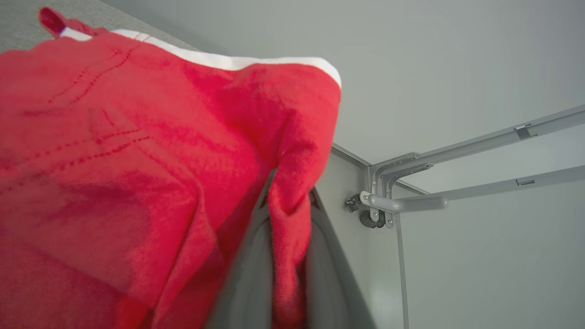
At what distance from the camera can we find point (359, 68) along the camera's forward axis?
50.4 cm

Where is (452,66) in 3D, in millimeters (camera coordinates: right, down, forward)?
(341, -204, 464)

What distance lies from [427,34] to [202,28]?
445 mm

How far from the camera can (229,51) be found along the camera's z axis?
1.612ft

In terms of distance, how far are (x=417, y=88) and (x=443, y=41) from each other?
0.368 ft

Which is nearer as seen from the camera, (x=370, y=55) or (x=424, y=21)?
(x=424, y=21)

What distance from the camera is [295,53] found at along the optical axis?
0.478 metres

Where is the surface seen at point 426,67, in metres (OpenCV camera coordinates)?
(0.295, -0.207, 0.481)

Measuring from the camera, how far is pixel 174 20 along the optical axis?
0.434 meters

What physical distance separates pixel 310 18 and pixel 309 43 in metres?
0.051

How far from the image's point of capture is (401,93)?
0.538 metres

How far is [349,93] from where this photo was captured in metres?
0.567

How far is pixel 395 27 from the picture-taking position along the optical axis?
0.415 meters

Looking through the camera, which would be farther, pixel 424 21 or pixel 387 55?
pixel 387 55

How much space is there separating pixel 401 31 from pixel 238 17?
1.031 feet

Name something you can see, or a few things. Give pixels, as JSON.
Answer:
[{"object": "red fabric", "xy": [137, 160]}, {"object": "bracket", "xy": [374, 214]}]

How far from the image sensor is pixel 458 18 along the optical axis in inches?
15.23
